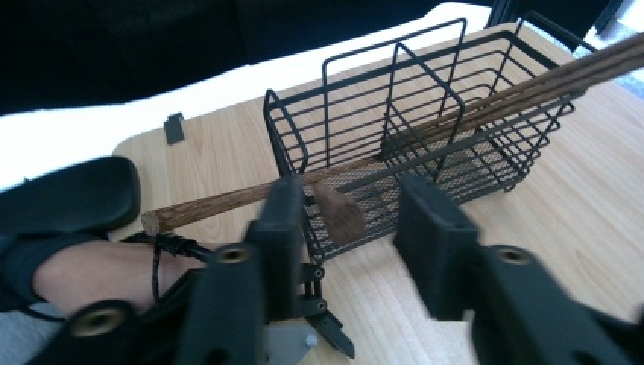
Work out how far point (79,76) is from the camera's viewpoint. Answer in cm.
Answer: 100.6 cm
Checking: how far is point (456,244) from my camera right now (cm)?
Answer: 7.4 cm
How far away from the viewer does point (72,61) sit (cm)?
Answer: 96.3 cm
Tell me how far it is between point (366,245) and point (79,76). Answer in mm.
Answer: 1121 mm
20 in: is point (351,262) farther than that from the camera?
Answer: no
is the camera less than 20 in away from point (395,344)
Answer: yes
